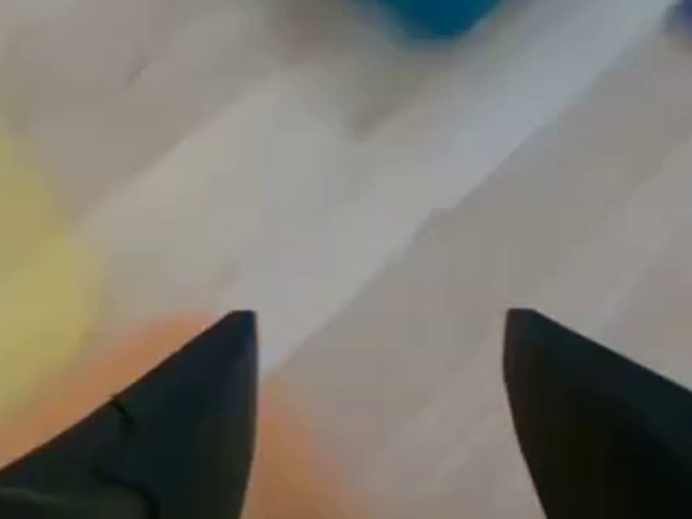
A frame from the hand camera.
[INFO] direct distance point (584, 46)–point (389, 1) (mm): 93
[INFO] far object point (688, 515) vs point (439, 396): point (439, 396)
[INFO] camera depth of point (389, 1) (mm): 308
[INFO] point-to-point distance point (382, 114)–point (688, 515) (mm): 250
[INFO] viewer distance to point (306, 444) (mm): 256
